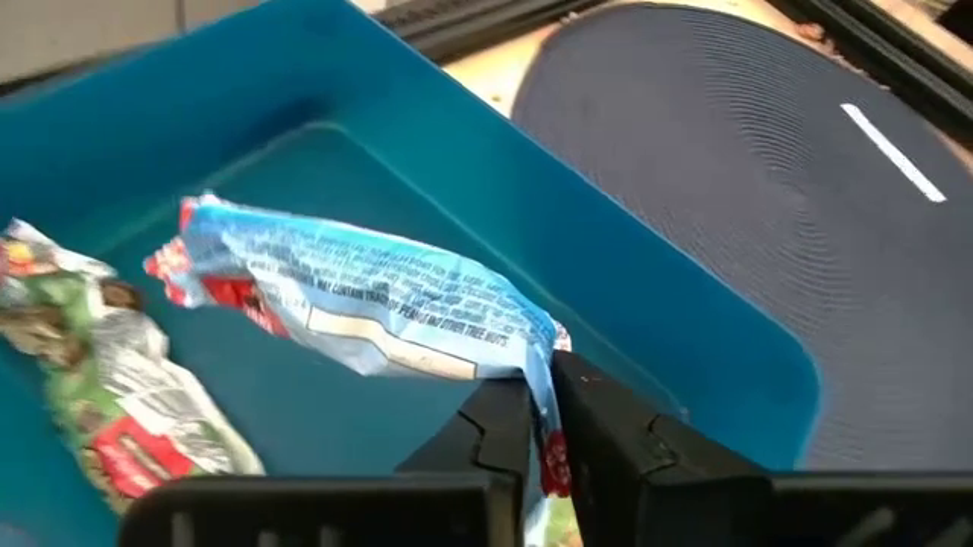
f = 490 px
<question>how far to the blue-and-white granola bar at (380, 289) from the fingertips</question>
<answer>roughly 38 mm</answer>
